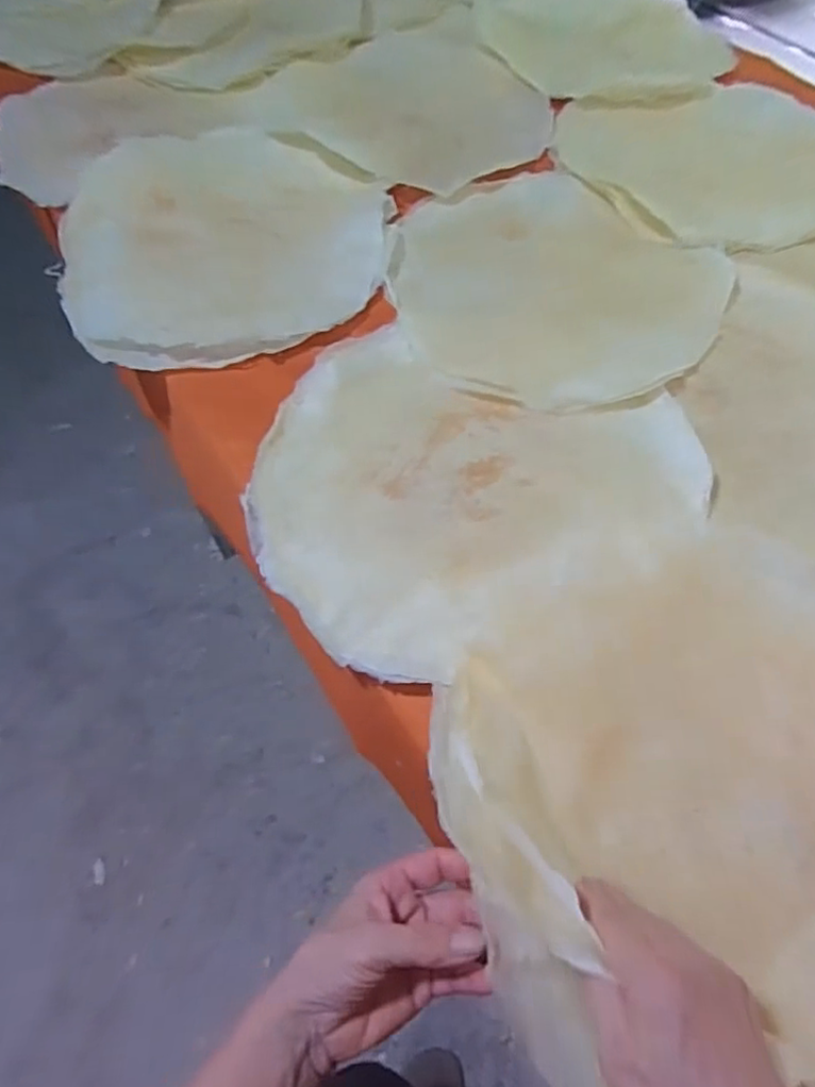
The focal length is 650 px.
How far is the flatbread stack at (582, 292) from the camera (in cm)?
67.1
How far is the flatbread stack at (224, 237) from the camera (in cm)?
70.6
